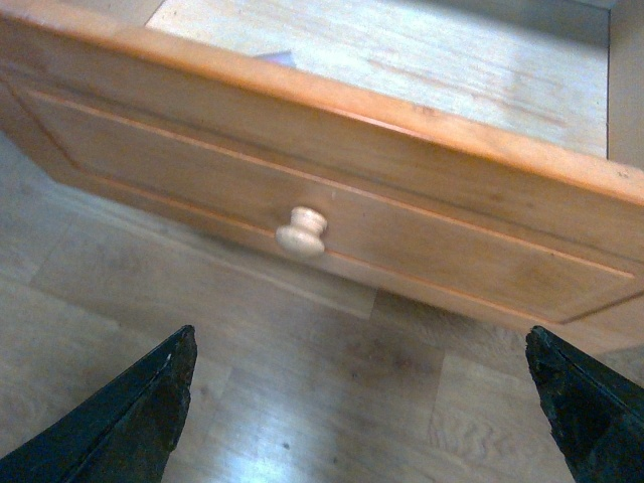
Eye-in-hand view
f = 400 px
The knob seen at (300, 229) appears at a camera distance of 189 mm.
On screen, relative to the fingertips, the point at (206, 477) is lower.
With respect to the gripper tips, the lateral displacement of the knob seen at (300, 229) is 19 mm to the left.
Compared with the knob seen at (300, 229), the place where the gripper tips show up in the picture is lower.
